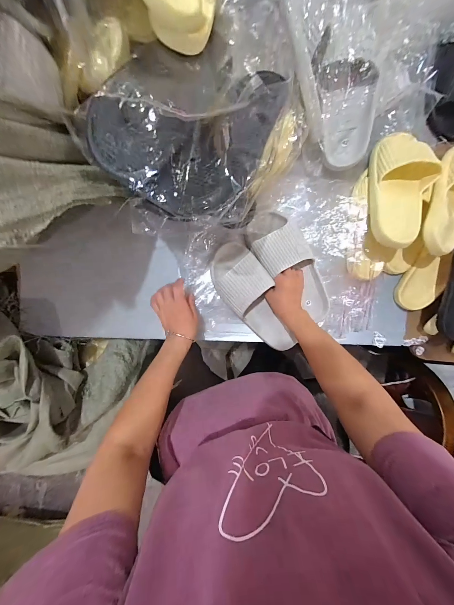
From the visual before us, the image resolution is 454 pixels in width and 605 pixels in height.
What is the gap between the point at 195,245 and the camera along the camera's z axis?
51.1 cm

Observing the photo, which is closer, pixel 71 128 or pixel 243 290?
pixel 71 128

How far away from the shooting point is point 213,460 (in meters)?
0.261

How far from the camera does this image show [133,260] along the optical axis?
20.82 inches

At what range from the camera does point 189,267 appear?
521mm

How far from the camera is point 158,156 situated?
30.6 cm

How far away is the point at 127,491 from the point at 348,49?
693mm

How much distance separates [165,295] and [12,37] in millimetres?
363

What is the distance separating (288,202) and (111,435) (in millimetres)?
525

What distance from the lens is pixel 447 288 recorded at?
0.502 meters

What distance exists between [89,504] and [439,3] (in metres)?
1.042

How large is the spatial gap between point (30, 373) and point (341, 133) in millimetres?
768

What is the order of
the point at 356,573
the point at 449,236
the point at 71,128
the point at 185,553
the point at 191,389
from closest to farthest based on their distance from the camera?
1. the point at 356,573
2. the point at 185,553
3. the point at 71,128
4. the point at 449,236
5. the point at 191,389

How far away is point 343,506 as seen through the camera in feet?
0.618

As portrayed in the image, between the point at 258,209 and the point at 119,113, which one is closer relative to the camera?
the point at 119,113

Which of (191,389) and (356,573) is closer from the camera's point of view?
(356,573)

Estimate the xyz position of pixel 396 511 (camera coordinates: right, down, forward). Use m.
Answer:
(0.130, 0.160, 0.181)

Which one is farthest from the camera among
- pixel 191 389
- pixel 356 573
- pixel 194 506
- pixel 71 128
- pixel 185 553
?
pixel 191 389

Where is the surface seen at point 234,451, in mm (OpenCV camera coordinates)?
(8, 166, 263)

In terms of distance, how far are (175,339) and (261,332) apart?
197 millimetres

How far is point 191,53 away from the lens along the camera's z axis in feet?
1.110

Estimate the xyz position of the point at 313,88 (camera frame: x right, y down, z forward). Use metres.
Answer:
(0.139, -0.347, 0.382)

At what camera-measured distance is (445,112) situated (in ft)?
1.750
